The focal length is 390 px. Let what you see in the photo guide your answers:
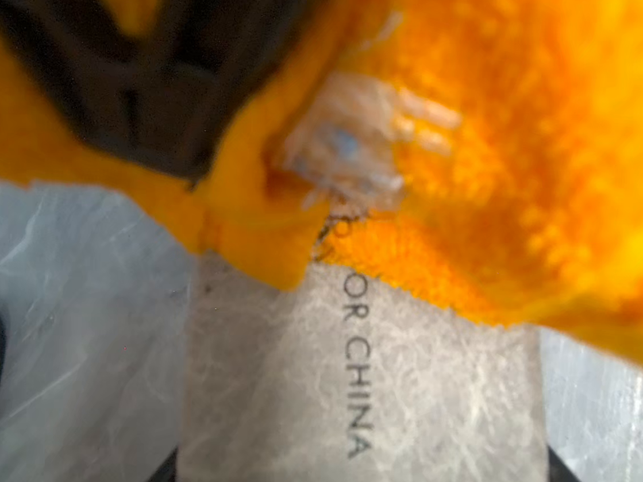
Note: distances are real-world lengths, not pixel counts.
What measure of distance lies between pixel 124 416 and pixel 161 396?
0.072ft

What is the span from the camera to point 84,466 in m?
0.214

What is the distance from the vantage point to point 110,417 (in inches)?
8.39

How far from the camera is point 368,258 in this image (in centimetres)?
7.4

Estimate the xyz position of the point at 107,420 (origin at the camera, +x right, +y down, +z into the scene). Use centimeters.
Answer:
(-10.5, 8.3, 21.4)

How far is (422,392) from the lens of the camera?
78mm

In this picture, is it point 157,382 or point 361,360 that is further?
point 157,382

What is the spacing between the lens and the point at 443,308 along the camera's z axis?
7.7 centimetres

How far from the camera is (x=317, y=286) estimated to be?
0.254 feet

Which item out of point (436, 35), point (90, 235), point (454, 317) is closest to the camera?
point (436, 35)

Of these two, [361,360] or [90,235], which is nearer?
[361,360]

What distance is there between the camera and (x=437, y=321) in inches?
3.06

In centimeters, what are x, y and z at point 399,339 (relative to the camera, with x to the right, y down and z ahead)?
(1.6, 1.8, 7.8)

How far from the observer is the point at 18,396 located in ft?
0.754

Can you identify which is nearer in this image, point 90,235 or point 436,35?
point 436,35

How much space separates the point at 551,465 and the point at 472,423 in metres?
0.020

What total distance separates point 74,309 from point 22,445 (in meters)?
0.068

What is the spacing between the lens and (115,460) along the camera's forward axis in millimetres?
210

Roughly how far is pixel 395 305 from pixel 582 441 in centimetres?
13.4

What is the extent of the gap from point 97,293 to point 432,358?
0.202 metres

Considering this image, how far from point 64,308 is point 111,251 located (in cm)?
3.8

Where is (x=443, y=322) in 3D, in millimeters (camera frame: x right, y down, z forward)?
(25, 15, 78)

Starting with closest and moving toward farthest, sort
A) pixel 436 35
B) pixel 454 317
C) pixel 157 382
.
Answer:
pixel 436 35 → pixel 454 317 → pixel 157 382
